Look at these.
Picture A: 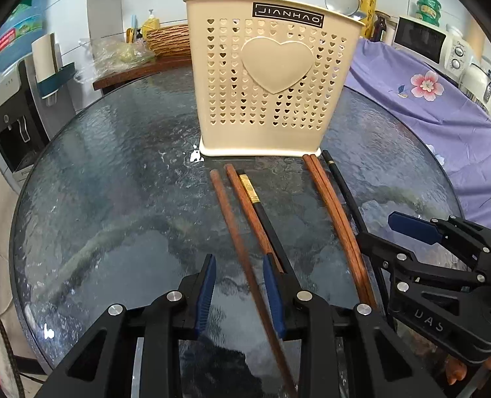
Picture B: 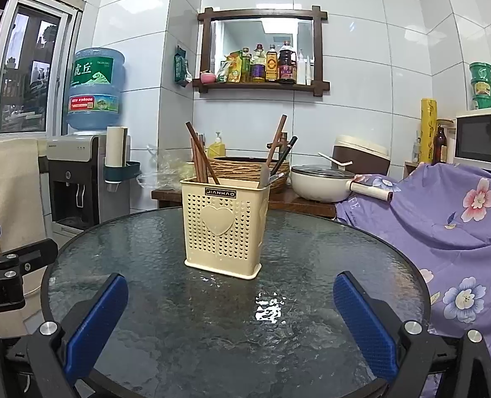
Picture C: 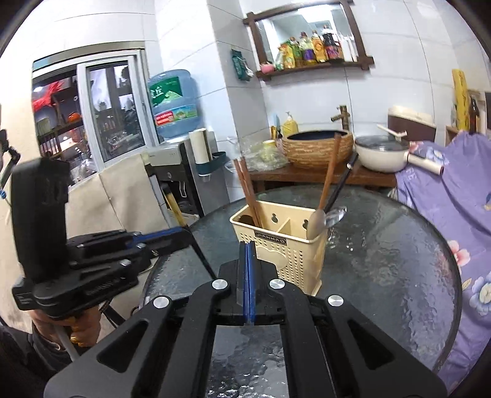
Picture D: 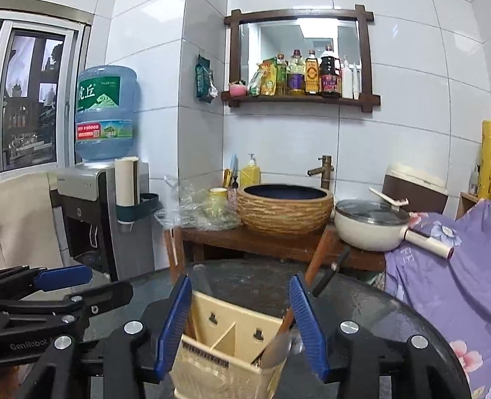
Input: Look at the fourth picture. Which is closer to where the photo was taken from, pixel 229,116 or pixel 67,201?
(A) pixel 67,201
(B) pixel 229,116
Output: A
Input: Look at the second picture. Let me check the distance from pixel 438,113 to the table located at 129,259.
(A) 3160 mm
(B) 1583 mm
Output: B
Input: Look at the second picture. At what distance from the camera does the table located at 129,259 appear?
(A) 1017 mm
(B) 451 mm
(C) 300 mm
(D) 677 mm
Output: B
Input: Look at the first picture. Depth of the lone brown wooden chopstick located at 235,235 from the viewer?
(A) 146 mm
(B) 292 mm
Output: A
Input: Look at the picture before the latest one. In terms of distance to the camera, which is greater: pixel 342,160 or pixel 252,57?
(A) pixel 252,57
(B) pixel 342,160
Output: A
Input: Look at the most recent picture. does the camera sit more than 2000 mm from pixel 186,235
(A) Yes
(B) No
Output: B
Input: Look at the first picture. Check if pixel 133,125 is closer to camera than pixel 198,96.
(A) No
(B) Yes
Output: A
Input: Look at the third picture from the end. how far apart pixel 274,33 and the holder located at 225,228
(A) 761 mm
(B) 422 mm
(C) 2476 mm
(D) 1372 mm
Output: D
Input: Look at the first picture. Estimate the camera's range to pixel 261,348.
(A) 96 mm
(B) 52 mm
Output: A
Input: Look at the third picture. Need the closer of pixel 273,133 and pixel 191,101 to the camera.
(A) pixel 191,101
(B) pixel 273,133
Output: A
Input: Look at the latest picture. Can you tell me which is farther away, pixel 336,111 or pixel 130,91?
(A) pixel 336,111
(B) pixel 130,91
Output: A
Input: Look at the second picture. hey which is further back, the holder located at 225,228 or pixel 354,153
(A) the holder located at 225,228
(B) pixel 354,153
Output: B
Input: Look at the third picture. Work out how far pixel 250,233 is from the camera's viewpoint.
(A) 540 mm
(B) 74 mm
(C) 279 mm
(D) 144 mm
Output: C
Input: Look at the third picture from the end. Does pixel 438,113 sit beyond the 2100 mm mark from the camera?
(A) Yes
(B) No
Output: B
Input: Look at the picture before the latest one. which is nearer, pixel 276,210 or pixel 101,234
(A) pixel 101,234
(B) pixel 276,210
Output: A
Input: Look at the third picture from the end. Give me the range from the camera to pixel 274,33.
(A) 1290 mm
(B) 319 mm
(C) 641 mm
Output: A
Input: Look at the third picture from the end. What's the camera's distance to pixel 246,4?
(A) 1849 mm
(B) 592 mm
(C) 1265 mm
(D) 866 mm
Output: C
